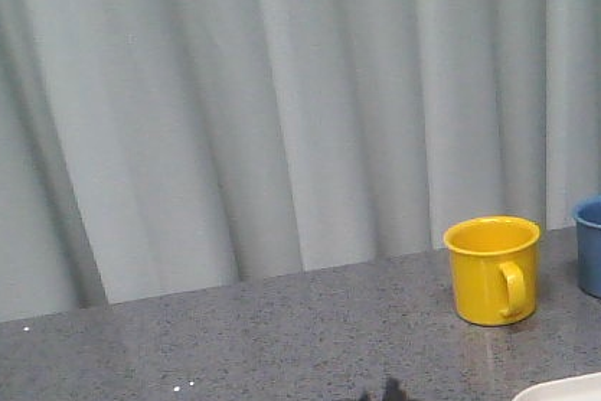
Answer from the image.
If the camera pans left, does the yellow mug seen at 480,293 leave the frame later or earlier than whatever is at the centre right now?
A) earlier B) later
A
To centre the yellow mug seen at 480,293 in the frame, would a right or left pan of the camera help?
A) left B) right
B
